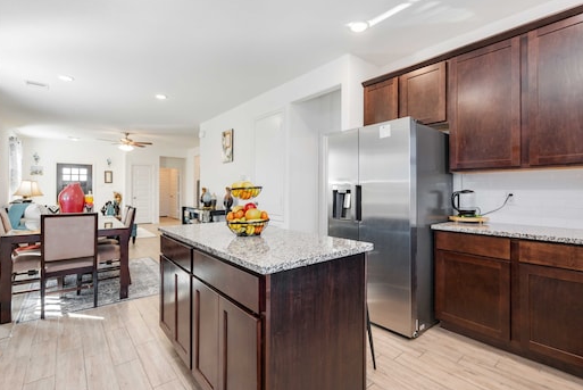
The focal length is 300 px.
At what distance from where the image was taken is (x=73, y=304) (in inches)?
129

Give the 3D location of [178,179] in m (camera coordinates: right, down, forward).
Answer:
(-4.04, -0.57, 11.35)

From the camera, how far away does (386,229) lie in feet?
8.19

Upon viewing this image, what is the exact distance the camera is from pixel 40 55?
138 inches

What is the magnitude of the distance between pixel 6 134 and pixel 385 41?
27.2 ft

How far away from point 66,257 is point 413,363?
316 cm

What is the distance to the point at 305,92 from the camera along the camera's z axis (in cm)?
385

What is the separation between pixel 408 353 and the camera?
7.15 feet

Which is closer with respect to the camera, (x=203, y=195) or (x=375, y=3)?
(x=375, y=3)

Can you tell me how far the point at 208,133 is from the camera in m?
6.60

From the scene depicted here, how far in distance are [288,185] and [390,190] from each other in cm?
185

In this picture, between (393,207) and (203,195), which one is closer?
(393,207)

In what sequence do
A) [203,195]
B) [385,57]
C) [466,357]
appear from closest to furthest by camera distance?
[466,357]
[385,57]
[203,195]

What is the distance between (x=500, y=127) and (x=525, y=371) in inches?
68.2

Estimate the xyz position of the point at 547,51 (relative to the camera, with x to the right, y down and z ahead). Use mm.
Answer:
(1812, -1012, 2036)

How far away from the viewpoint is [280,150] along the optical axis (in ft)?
14.2

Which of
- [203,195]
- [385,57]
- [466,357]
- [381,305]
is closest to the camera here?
[466,357]

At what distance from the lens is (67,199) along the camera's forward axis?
3.33m

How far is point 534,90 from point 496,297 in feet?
5.02

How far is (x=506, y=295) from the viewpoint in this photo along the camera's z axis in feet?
6.76

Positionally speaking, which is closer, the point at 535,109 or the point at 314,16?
the point at 535,109

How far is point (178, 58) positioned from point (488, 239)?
3555 millimetres

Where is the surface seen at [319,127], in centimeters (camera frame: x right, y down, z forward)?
(43, -97, 439)
